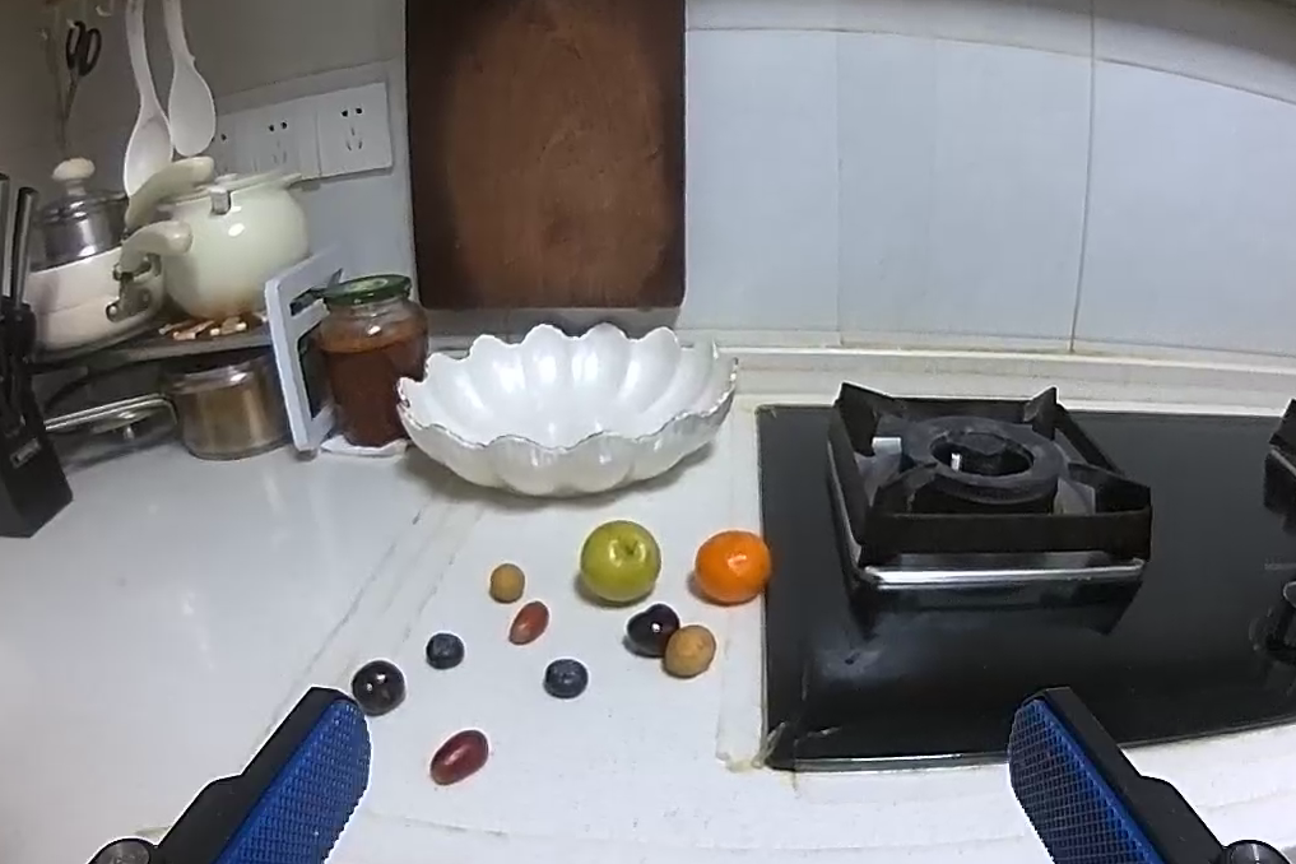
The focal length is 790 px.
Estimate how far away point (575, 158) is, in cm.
68.4
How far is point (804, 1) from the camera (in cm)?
63.2
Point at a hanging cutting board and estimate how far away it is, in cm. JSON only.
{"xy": [547, 110], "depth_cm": 66.7}
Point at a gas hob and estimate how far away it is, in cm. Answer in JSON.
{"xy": [1124, 524], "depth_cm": 44.6}
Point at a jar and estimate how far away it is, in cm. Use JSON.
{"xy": [370, 360], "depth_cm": 64.2}
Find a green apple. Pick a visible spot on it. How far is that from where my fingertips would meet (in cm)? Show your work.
Where the fingertips would meet: at (695, 675), depth ≈ 12.9 cm
Green apple: at (619, 562), depth ≈ 44.8 cm
Ahead = object depth - fingertip depth = 44.8 - 12.9 = 31.9 cm
Right of the fingertips ≈ -4.0 cm
Down from the fingertips ≈ 2.3 cm
Distance = √(ahead² + right² + down²) = √(31.9² + (-4.0)² + 2.3²) = 32.2 cm
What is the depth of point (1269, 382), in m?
0.728
